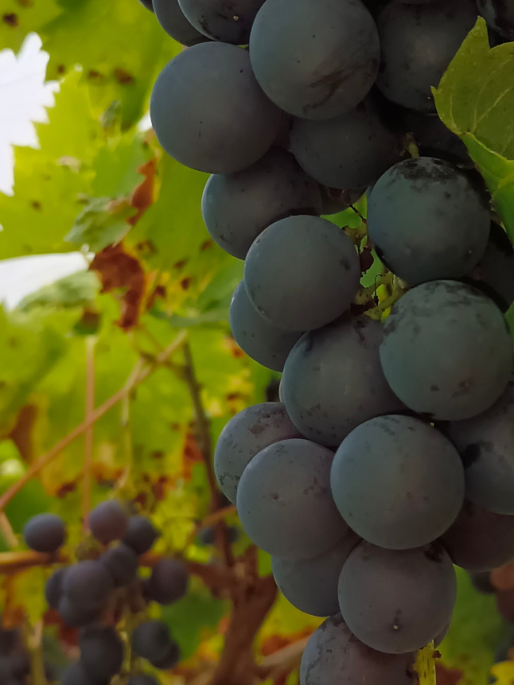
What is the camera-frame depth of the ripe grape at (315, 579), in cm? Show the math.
Opposite edges: (271, 570), (359, 541)
Real size parallel to the image plane ≈ 1.6 cm
Apparent size = √((359 − 271)² + (570 − 541)²) = 93 px
Focal length ≈ 1230 px
Depth = focal length × real size / apparent size = 1230 × 1.6 / 93 = 21.2 cm
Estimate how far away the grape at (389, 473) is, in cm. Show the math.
Opposite edges: (396, 414), (397, 550)
Real size parallel to the image plane ≈ 2.2 cm
Apparent size = √((397 − 396)² + (550 − 414)²) = 136 px
Depth = focal length × real size / apparent size = 1230 × 2.2 / 136 = 19.9 cm
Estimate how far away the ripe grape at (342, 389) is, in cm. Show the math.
Opposite edges: (279, 390), (382, 337)
Real size parallel to the image plane ≈ 2.0 cm
Apparent size = √((382 − 279)² + (390 − 337)²) = 116 px
Depth = focal length × real size / apparent size = 1230 × 2.0 / 116 = 21.2 cm
